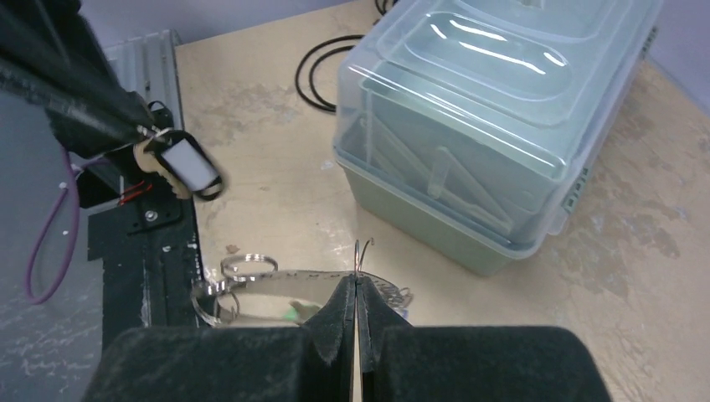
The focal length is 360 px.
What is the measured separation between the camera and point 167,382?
0.030 m

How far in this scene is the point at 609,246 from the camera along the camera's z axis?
41.7cm

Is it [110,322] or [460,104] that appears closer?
[460,104]

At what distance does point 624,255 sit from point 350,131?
34.4cm

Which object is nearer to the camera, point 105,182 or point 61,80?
point 61,80

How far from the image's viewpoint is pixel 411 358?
0.037 m

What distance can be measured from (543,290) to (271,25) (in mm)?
601

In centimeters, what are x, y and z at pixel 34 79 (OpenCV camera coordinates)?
(-13.4, -5.1, 14.7)

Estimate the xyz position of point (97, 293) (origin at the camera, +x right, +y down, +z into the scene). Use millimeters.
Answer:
(-303, 100, 412)

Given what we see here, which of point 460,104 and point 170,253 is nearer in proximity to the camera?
point 460,104

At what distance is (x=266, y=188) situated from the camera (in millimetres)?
478

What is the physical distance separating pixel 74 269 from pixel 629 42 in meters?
0.602

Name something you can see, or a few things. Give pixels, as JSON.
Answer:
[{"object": "band", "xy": [277, 275]}]

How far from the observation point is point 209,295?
412 millimetres

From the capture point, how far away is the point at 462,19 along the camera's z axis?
29.2 cm

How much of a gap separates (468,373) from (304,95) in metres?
0.559

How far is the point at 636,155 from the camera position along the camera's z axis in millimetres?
477

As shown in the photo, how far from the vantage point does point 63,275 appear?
1.391 ft
